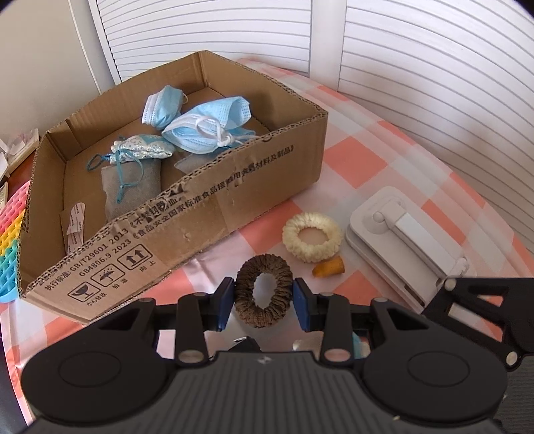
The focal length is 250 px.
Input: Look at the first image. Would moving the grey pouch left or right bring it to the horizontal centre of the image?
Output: right
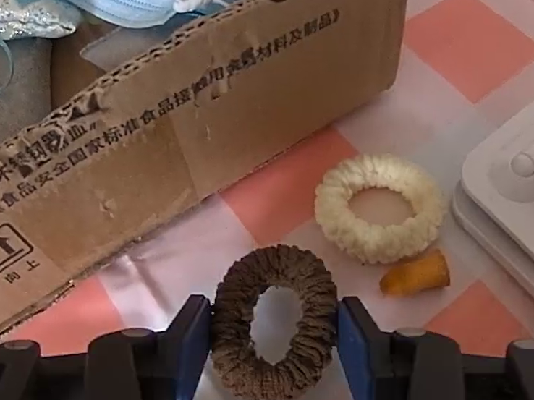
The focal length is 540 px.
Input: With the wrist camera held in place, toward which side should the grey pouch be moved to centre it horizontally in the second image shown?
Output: right
